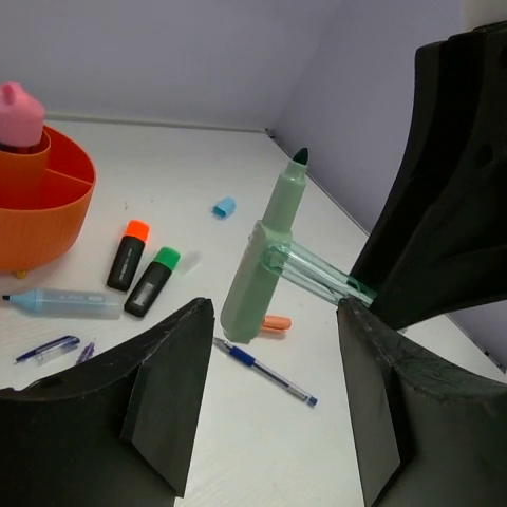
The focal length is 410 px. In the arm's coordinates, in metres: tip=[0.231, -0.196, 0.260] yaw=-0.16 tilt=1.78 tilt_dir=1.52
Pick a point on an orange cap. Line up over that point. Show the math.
Orange cap: pixel (137, 229)
Where the gripper would land: (261, 322)
Error right in the image: about -0.076 m
Error up in the image: about 0.308 m
Image right, in the arm's axes = (cos(yaw), sin(yaw)) = (cos(-0.16), sin(-0.16)) = (0.987, -0.159)
Image up, in the arm's axes = (-sin(yaw), cos(yaw)) = (0.159, 0.987)
Move = error right * image right + error up * image up = -0.076 * (0.987, -0.159) + 0.308 * (0.159, 0.987) = (-0.026, 0.316) m
Goal = tip + move = (0.231, -0.196) + (-0.026, 0.316) = (0.205, 0.120) m
Length of the move = sqrt((-0.026)^2 + 0.316^2) = 0.317 m
Lined up before moving (within 0.02 m)? 0.317 >= 0.02, so no
